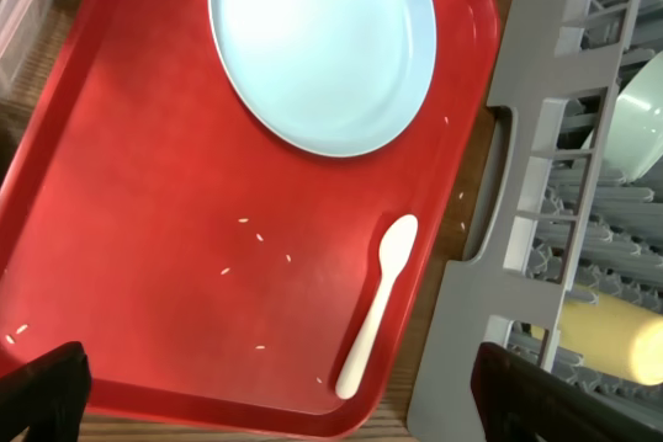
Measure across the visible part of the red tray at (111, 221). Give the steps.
Actual span: about 29.9 cm
Edges: (31, 122), (427, 255)
Span in the image = sqrt((427 - 31)^2 + (255 - 122)^2) = 418 px
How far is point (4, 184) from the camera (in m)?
0.204
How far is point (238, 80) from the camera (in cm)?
26.3
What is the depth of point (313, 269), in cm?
30.7
